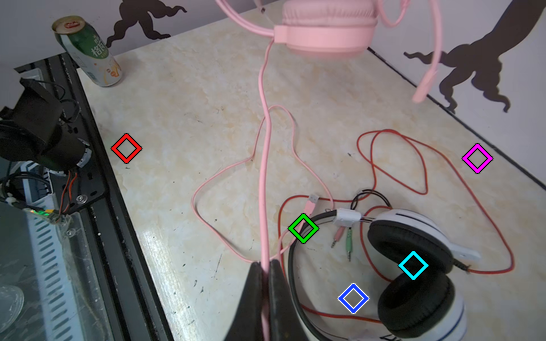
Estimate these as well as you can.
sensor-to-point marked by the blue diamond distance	29.4 cm.
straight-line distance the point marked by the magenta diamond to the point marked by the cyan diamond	31.7 cm.
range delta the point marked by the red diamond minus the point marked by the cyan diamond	9.7 cm.
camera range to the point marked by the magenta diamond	41.9 cm.
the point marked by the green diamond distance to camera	29.9 cm.
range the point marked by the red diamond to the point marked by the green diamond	36.5 cm.
